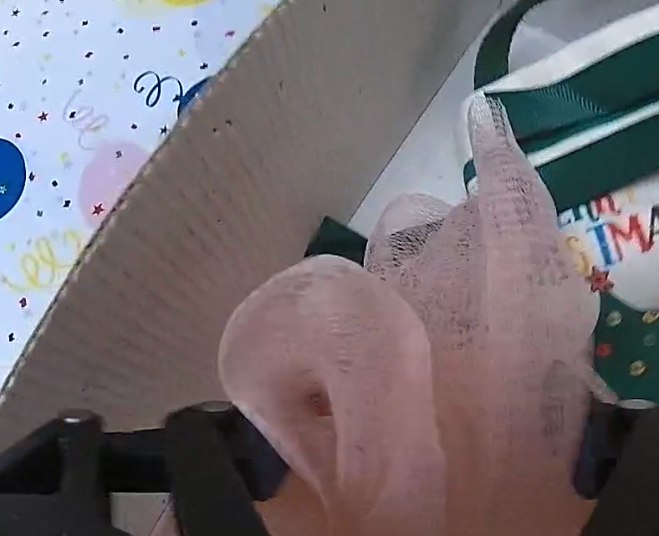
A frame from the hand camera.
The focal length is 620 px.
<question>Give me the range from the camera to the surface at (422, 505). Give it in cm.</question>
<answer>9.7 centimeters</answer>
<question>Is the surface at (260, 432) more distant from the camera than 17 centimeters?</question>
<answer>no</answer>
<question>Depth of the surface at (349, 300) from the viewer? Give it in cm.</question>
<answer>10.2 centimeters</answer>
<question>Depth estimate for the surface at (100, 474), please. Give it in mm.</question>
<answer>82 millimeters</answer>
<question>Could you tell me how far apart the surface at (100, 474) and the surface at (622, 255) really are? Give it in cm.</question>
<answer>14.9 centimeters</answer>
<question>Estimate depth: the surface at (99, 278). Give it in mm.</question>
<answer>121 millimeters</answer>
